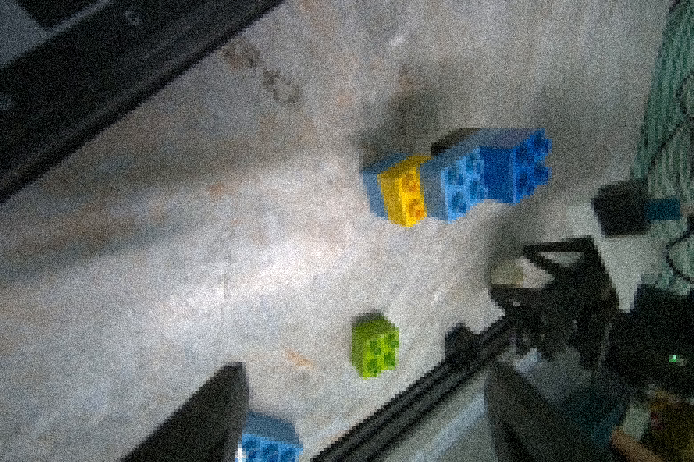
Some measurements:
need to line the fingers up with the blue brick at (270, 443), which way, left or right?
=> left
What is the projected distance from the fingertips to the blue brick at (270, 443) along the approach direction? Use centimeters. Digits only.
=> 3.4
